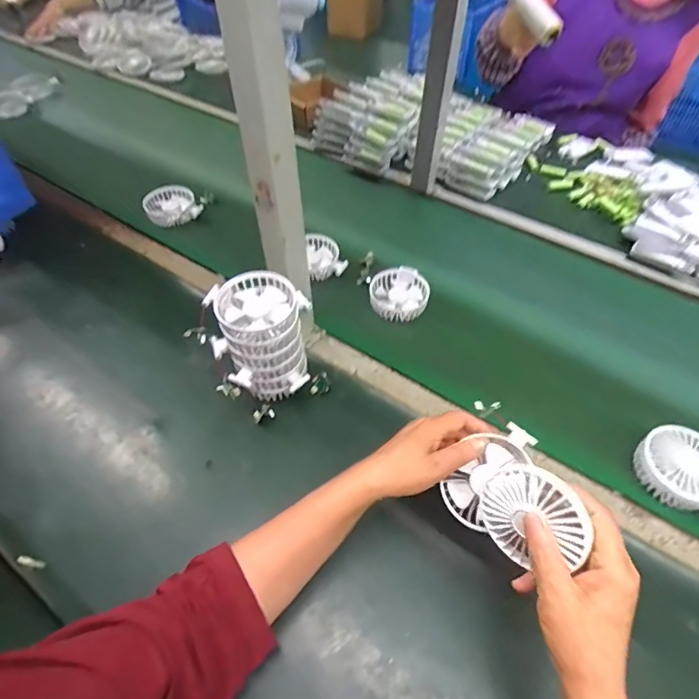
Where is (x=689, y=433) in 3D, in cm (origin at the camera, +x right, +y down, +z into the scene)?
(38.4, 9.5, 51.9)

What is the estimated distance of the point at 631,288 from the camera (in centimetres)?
78.5

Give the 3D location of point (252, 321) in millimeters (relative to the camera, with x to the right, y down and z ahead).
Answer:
(-107, -31, 509)

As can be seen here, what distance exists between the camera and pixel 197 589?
385 millimetres

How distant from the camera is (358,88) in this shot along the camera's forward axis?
0.99 meters

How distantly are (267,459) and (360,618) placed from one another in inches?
8.21

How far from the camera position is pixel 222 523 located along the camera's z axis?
55.1 cm

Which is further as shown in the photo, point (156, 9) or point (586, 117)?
point (156, 9)

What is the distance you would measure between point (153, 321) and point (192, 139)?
0.76m

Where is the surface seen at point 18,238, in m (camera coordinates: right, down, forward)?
(-0.553, -0.185, 0.766)

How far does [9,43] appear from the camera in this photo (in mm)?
1319

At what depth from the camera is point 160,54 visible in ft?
3.88

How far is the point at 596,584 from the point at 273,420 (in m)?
0.38

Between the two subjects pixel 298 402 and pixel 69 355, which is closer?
pixel 298 402

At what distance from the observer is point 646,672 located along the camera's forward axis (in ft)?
1.36

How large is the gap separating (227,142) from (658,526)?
130.6 centimetres

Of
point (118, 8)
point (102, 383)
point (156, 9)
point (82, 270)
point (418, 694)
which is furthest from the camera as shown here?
point (156, 9)

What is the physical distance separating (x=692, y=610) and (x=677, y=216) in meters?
0.63

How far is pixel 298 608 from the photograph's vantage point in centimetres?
45.9

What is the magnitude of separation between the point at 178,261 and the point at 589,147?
2.895 feet

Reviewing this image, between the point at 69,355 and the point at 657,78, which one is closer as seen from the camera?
the point at 69,355

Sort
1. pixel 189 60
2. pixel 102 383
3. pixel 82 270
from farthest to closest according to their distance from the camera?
pixel 189 60 → pixel 82 270 → pixel 102 383

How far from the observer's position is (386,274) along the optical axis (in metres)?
0.72
